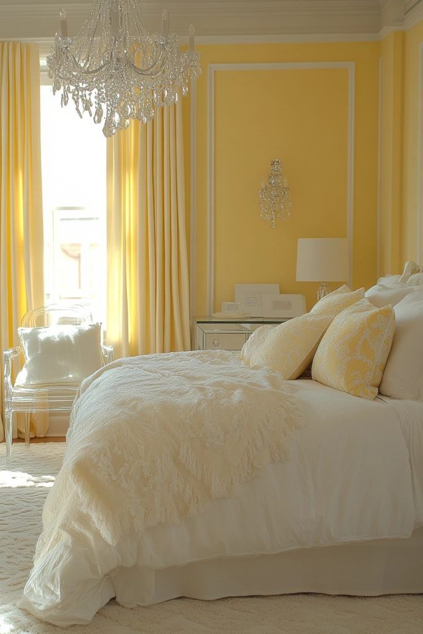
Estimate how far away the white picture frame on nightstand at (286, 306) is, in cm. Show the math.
Edge pixels: (262, 306), (305, 306)
True span ~ 32.6 cm
Span in pixels = 305 - 262 = 43 px
Focal length ~ 660 px
Distance from the camera = focal length * true span / span in pixels = 660 * 32.6 / 43 = 500.4 cm
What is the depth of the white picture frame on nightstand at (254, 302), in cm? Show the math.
Edge pixels: (234, 293), (279, 293)
True span ~ 34.4 cm
Span in pixels = 279 - 234 = 45 px
Distance from the camera = focal length * true span / span in pixels = 660 * 34.4 / 45 = 504.5 cm
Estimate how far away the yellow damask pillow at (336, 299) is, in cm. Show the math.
Edge pixels: (317, 316), (362, 288)
True span ~ 25.6 cm
Span in pixels = sqrt((362 - 317)**2 + (316 - 288)**2) = 53 px
Distance from the camera = focal length * true span / span in pixels = 660 * 25.6 / 53 = 318.8 cm
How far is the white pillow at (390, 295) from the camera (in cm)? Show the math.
Edge pixels: (368, 290), (414, 291)
True span ~ 22.3 cm
Span in pixels = sqrt((414 - 368)**2 + (291 - 290)**2) = 46 px
Distance from the camera = focal length * true span / span in pixels = 660 * 22.3 / 46 = 320.0 cm
